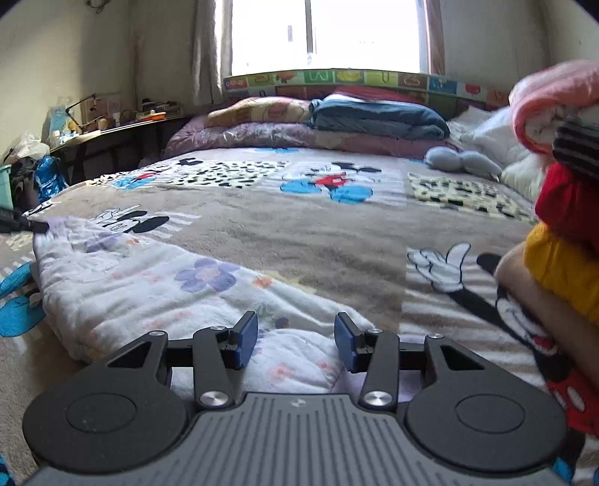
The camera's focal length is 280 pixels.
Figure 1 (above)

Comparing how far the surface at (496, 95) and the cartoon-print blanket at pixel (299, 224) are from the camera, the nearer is the cartoon-print blanket at pixel (299, 224).
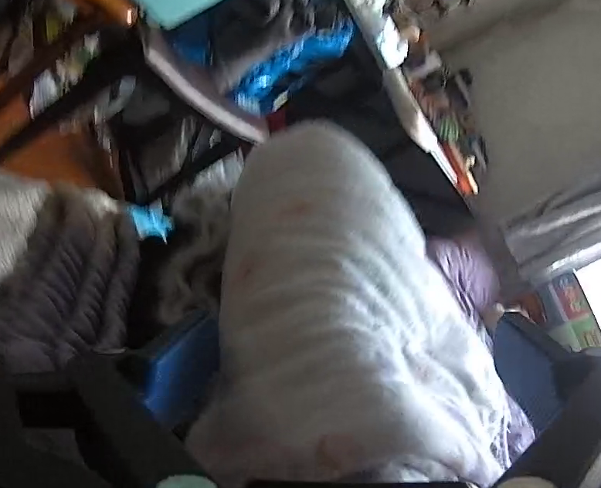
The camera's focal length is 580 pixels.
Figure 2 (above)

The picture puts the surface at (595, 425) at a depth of 2.9 inches.
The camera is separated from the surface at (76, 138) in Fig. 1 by 37.8 inches.
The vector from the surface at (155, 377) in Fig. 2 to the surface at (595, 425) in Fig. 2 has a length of 2.9 inches.
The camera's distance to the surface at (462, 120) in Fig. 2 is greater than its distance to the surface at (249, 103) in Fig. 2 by 25.7 inches.
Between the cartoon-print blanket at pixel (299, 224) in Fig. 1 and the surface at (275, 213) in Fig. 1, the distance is 2.3 inches.
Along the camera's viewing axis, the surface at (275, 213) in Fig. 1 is 16.8 inches out.
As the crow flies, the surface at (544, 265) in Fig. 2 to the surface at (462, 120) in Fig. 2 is 21.8 inches.
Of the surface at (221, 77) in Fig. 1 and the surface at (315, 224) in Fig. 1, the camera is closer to the surface at (315, 224) in Fig. 1.
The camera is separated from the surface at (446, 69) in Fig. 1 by 43.9 inches.
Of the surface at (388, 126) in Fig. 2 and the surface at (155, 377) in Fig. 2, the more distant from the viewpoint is the surface at (388, 126) in Fig. 2.
